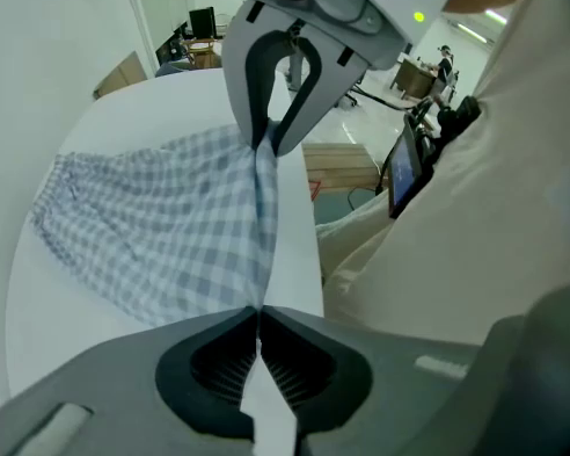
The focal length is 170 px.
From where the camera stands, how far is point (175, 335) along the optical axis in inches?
2.36

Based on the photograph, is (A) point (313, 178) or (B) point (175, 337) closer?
(B) point (175, 337)

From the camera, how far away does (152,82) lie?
30.4cm

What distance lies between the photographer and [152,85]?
29.9cm

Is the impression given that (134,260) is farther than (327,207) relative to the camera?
No

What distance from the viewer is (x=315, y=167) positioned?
1.403 m

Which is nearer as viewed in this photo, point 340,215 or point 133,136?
point 133,136

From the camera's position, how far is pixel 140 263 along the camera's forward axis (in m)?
0.160

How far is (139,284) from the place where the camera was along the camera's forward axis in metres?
0.150

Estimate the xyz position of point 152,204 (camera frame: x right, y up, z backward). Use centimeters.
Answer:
(-16.9, 2.9, -18.5)

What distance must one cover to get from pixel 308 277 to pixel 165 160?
0.237 metres

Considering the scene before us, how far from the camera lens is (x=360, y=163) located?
1.511 metres

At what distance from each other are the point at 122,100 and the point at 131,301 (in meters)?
0.501

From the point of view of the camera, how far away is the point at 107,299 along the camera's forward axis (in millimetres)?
140

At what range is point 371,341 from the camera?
0.061 metres

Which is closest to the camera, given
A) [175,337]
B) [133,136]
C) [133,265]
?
[175,337]

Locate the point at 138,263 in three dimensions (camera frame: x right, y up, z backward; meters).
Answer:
(-0.167, -0.044, -0.160)

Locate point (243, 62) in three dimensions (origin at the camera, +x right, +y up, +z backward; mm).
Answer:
(-25, 116, -92)

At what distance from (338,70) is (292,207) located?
15.9cm

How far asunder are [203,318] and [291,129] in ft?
0.463

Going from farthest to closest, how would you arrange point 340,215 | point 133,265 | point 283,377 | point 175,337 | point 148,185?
point 340,215 > point 148,185 > point 133,265 > point 283,377 > point 175,337

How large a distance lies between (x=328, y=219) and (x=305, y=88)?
1127 mm

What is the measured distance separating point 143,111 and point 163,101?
0.051 meters
